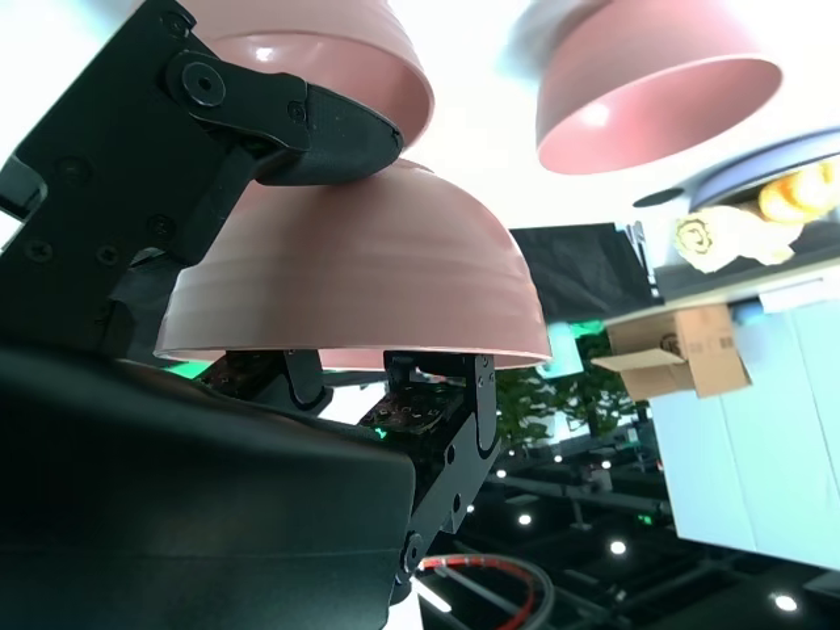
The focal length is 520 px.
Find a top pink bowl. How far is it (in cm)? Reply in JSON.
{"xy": [715, 75], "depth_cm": 25.4}
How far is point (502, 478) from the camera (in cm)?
598.0
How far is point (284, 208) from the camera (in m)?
0.117
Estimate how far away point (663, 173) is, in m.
0.523
